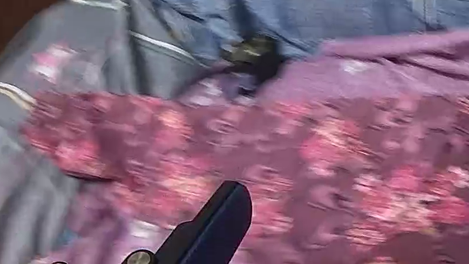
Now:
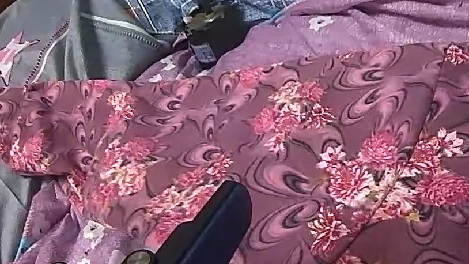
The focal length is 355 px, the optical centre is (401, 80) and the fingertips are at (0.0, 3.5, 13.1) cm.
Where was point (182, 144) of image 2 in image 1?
[238, 163]
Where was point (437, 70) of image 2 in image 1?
[453, 119]
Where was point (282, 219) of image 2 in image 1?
[327, 227]
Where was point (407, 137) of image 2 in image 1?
[427, 170]
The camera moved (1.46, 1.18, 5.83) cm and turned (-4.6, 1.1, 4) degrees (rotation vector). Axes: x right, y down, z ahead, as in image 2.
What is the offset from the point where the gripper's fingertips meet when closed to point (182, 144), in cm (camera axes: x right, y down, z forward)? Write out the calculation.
Same point in image 1: (238, 163)
Lens distortion: too large to triangulate
Depth by eye ≈ 20.9 cm
Right of the camera ≈ -15.1 cm
Down from the camera ≈ 4.5 cm
Offset = (right, down, depth) − fingertips = (-15.1, 4.5, 20.9) − (0.0, 3.5, 13.1) = (-15.1, 1.0, 7.8) cm
Would closing now pinch that exact spot? no
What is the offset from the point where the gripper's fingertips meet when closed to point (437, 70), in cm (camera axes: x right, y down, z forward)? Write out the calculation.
Same point in image 1: (453, 119)
Lens distortion: small
Without the rotation = (453, 119) rotated by (4.6, -1.1, -4) degrees = (447, 87)
Disparity in y = 87 − 70 = 17 px
Pixels from centre = 87 − 80 = 7 px
Depth = (focal length × move down − pixels from centre × move ahead) / disparity = (355 × 1.18 − 7 × 5.83) / 17 = (418.9 − 40.81) / 17 = 378.09 / 17 = 22.2 cm
Right of the camera = (x − centre x) × depth / focal length = (437 − 401) × 22.2 / 355 = 2.3 cm
Down from the camera = (y − centre y) × depth / focal length = (70 − 80) × 22.2 / 355 = -0.6 cm
Offset = (right, down, depth) − fingertips = (2.3, -0.6, 22.2) − (0.0, 3.5, 13.1) = (2.3, -4.1, 9.1) cm
Would closing now pinch that exact spot? no
